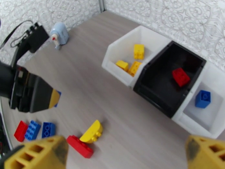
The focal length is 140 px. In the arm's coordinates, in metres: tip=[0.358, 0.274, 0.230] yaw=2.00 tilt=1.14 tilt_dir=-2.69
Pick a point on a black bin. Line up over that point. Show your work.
Black bin: pixel (152, 92)
Where the gripper would land: (134, 160)
Offset right in the picture ~ 0.046 m
Offset up in the picture ~ 0.151 m
Picture right, in the arm's axes = (cos(yaw), sin(yaw)) = (cos(2.00), sin(2.00)) = (-0.416, 0.909)
Picture up, in the arm's axes = (-sin(yaw), cos(yaw)) = (-0.909, -0.416)
Move = offset right * picture right + offset up * picture up = 0.046 * (-0.416, 0.909) + 0.151 * (-0.909, -0.416) = (-0.156, -0.021) m
Target = tip + move = (0.358, 0.274) + (-0.156, -0.021) = (0.202, 0.253) m
Distance to move = sqrt((-0.156)**2 + (-0.021)**2) = 0.157 m
Lined up already (within 0.02 m)? 0.157 >= 0.02, so no
